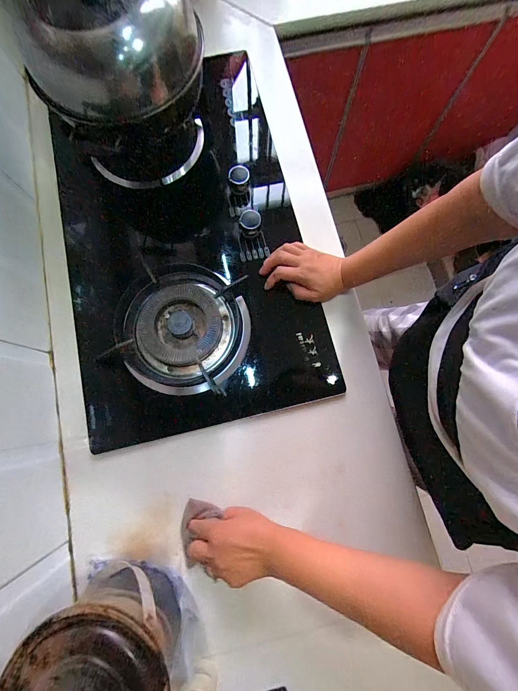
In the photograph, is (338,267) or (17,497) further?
(338,267)

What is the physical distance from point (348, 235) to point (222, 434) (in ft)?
4.006

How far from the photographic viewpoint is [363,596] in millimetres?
318

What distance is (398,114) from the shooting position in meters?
1.069

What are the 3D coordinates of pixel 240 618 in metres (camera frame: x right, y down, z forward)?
(-0.027, 0.395, 0.439)

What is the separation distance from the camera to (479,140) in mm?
1158

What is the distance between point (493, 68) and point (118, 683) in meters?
1.585

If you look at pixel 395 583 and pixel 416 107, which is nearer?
pixel 395 583

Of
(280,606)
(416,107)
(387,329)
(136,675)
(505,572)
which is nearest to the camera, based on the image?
(505,572)

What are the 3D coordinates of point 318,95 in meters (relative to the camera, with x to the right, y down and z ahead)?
(0.183, -0.772, 0.937)

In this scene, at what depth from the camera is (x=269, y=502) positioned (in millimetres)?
473

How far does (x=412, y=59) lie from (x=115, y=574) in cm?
136.8

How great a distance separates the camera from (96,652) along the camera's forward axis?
307 millimetres

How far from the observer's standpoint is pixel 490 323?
255 mm

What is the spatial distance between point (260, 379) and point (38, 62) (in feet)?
1.804

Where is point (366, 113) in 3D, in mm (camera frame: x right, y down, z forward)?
(366, -790, 1031)

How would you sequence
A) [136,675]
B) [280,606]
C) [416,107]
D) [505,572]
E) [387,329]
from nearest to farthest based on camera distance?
[505,572] → [136,675] → [280,606] → [387,329] → [416,107]

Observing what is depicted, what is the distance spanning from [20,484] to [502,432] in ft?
1.788

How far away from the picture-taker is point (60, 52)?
41.0 cm

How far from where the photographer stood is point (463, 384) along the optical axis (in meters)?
0.276

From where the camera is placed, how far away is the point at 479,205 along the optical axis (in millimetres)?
337

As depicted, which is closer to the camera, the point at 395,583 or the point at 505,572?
the point at 505,572

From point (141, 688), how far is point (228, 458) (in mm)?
254
